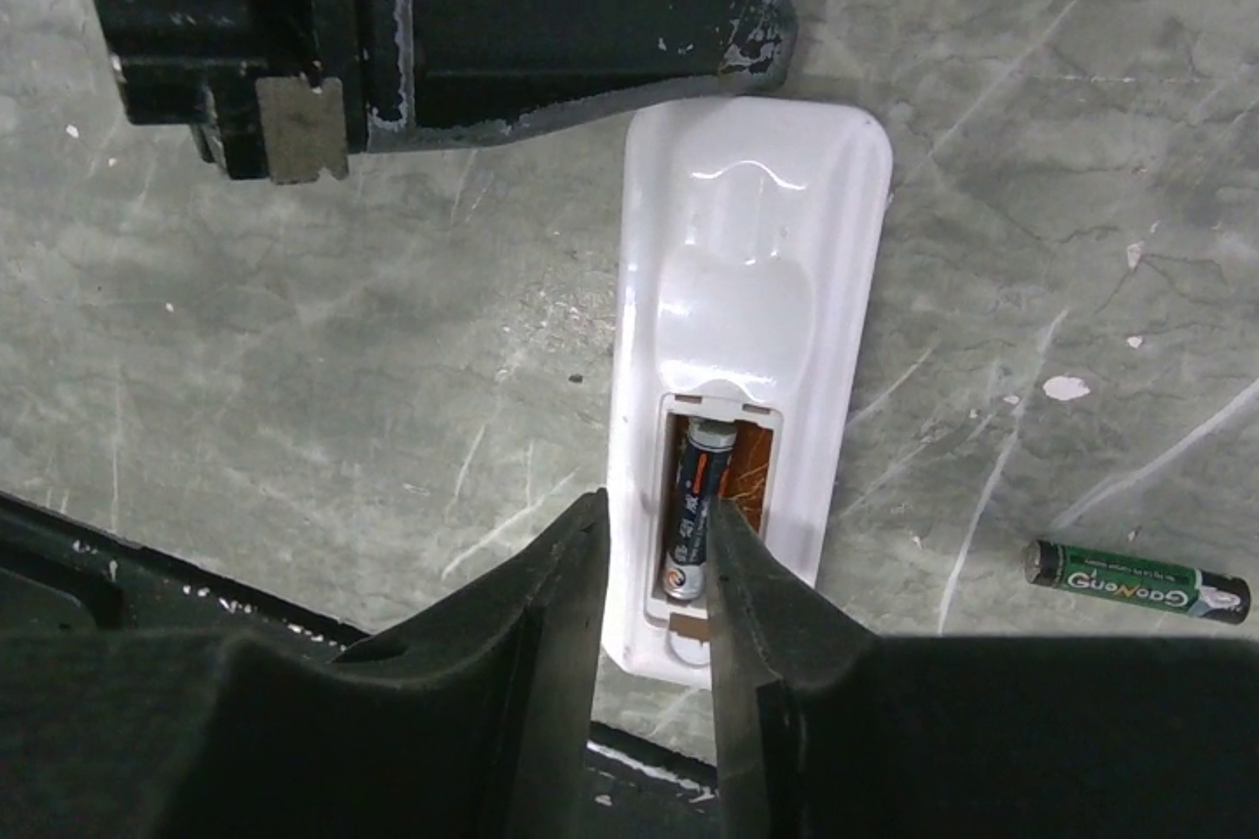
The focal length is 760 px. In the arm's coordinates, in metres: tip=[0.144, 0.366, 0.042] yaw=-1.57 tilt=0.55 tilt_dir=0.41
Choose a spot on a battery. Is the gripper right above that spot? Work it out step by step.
Battery: pixel (1167, 586)
Where the gripper would land: (669, 485)
Offset right in the image ≈ 0.103 m
Offset up in the image ≈ -0.019 m
Image right, in the arm's axes = (cos(yaw), sin(yaw)) = (cos(-1.57), sin(-1.57)) = (0.001, -1.000)
Image up, in the arm's axes = (-sin(yaw), cos(yaw)) = (1.000, 0.001)
Move = offset right × image right + offset up × image up = 0.103 × (0.001, -1.000) + (-0.019) × (1.000, 0.001) = (-0.019, -0.103) m
Goal = tip + move = (0.144, 0.366) + (-0.019, -0.103) = (0.125, 0.263) m
Distance to move = √((-0.019)² + (-0.103)²) = 0.105 m
Lined up (within 0.02 m)? 0.105 ≥ 0.02, so no
